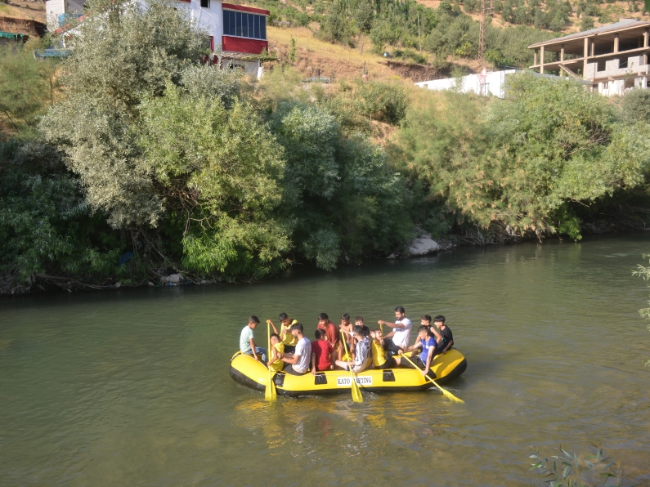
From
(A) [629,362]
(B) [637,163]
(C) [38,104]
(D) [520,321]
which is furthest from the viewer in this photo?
(B) [637,163]

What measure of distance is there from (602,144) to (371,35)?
32.7 metres

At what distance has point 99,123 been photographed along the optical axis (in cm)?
1832

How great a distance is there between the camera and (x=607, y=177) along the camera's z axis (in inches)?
1104

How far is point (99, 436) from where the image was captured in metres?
9.26

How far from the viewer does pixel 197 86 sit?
20015 mm

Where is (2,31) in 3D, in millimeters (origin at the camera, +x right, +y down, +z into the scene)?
(-19022, -12527, 35002)

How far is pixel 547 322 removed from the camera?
15.2m

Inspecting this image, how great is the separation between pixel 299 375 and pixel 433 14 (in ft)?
237

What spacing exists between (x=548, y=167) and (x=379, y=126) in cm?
1029

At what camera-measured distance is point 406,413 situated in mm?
9988

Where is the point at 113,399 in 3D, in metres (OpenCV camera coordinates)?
(-3.81, 2.81, 10.65)

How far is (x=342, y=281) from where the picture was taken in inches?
830

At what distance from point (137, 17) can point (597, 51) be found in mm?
49986

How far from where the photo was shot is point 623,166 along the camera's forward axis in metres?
28.2

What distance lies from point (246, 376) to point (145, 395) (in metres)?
1.85

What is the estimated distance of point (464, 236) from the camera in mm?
30179

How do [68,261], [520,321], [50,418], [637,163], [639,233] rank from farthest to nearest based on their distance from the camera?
1. [639,233]
2. [637,163]
3. [68,261]
4. [520,321]
5. [50,418]

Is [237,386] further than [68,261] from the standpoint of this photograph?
No

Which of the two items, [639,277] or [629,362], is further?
[639,277]

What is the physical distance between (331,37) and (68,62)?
38.3 meters

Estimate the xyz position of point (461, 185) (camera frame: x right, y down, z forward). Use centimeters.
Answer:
(653, -276, 2831)

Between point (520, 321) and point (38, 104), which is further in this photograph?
point (38, 104)
